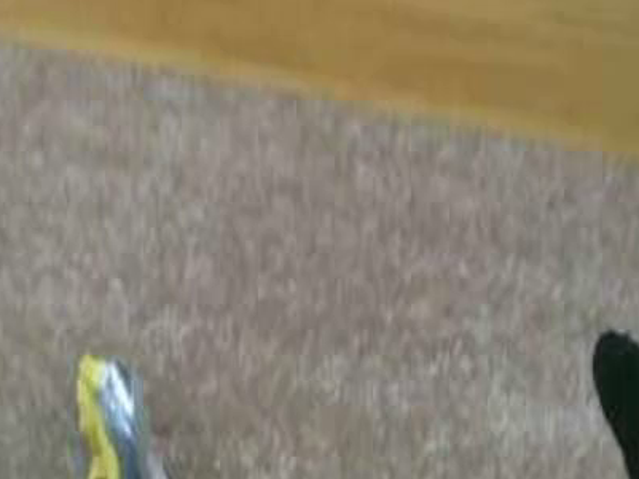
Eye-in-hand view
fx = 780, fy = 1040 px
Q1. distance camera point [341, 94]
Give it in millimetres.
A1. 316 mm.

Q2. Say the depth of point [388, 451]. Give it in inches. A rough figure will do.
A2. 9 in.

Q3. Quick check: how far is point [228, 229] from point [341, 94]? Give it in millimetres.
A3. 66 mm.

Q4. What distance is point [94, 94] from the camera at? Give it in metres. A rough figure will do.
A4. 0.32 m.

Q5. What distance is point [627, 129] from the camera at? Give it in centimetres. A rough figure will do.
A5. 30 cm.

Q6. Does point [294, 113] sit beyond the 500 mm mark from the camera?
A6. No.

